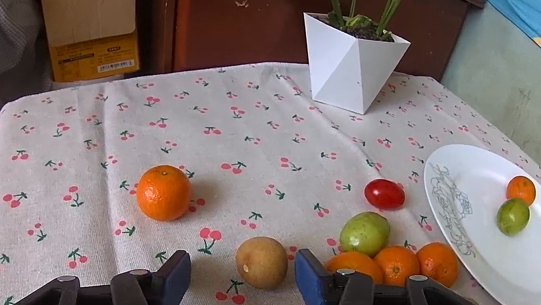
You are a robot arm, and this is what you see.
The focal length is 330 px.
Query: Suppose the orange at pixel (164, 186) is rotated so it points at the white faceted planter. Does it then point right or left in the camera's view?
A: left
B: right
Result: B: right
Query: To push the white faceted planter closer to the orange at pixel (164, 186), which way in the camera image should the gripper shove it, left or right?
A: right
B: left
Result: B: left
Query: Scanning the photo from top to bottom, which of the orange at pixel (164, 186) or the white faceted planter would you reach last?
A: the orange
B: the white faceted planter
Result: A: the orange
